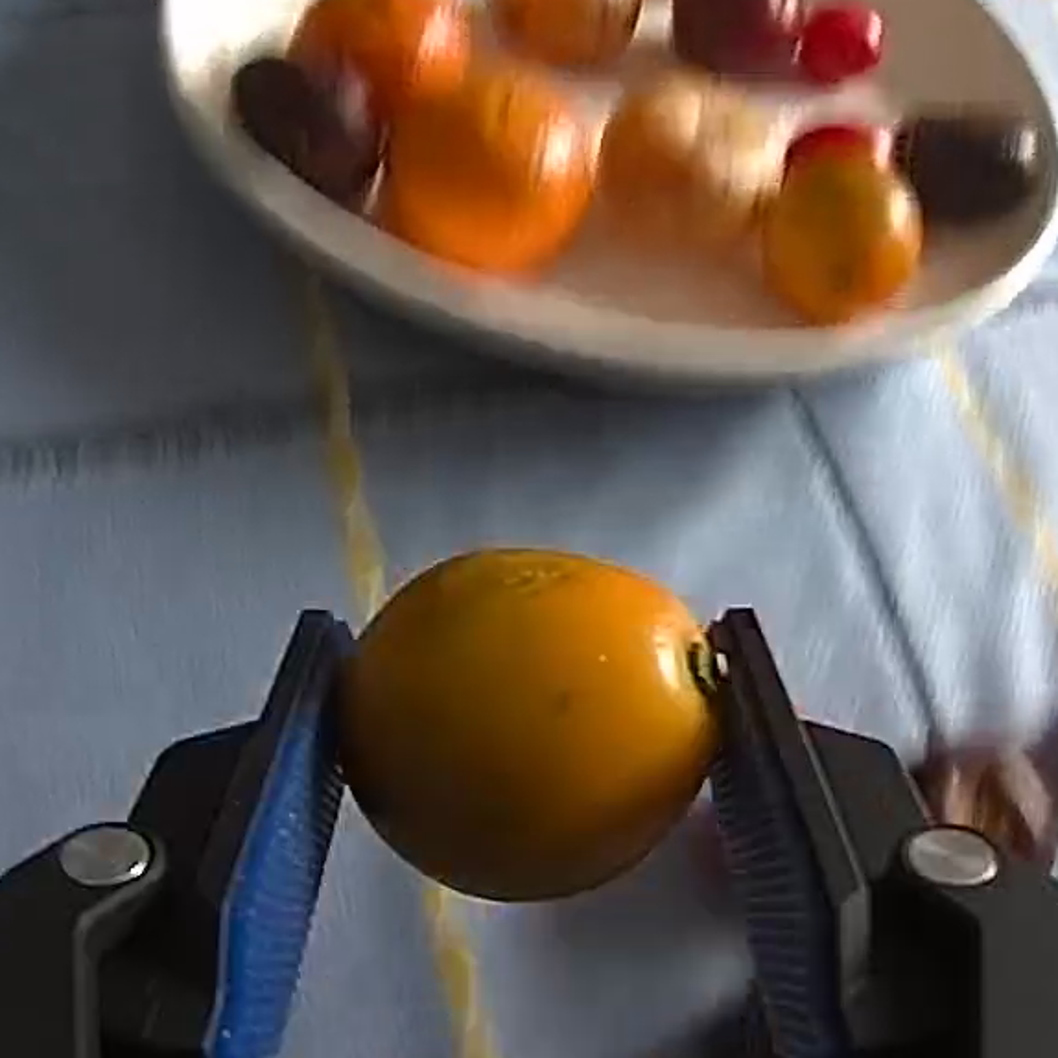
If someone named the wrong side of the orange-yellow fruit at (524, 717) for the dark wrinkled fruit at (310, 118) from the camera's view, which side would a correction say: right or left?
left
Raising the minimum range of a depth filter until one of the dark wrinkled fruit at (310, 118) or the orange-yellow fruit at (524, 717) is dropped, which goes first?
the orange-yellow fruit
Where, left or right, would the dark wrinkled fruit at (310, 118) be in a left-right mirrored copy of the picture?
right
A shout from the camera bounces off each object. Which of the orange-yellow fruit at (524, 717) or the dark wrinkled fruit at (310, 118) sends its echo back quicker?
the orange-yellow fruit
